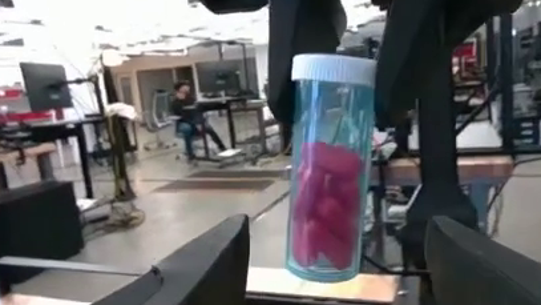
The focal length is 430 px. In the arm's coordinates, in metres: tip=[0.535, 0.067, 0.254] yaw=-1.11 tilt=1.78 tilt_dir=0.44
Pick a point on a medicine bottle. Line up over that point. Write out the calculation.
Medicine bottle: at (331, 168)
Spot straight below the gripper: (347, 237)
Offset right in the image ≈ -0.002 m
Offset up in the image ≈ 0.000 m
Image right, in the arm's axes = (cos(yaw), sin(yaw)) = (cos(-1.11), sin(-1.11)) = (0.445, -0.896)
Image up, in the arm's axes = (-sin(yaw), cos(yaw)) = (0.896, 0.445)
Move = offset right * image right + offset up * image up = -0.002 * (0.445, -0.896) + 0.000 * (0.896, 0.445) = (-0.001, 0.002) m
Goal = tip + move = (0.535, 0.067) + (-0.001, 0.002) = (0.534, 0.069) m
Length of the move = sqrt((-0.001)^2 + 0.002^2) = 0.002 m
Lined up before moving (within 0.02 m)? 0.002 < 0.02, so yes
